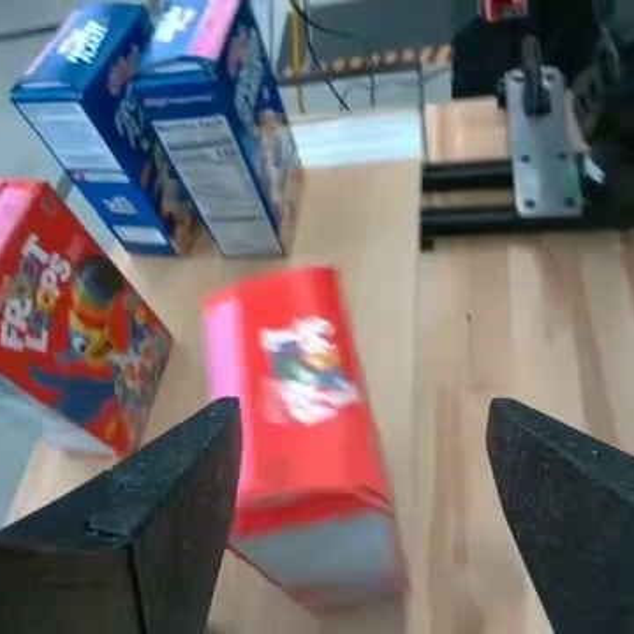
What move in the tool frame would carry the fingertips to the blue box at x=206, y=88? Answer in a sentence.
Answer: Move the gripper 5.7 cm to the left, 6.6 cm up and 16.3 cm forward.
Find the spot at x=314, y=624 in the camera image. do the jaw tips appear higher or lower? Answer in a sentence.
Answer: In the camera image, the jaw tips appear higher than the spot at x=314, y=624.
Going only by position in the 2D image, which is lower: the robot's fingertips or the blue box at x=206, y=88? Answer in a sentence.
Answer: The robot's fingertips are lower in the 2D image.
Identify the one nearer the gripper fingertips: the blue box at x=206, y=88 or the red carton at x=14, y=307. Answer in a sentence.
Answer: I'd say the red carton.
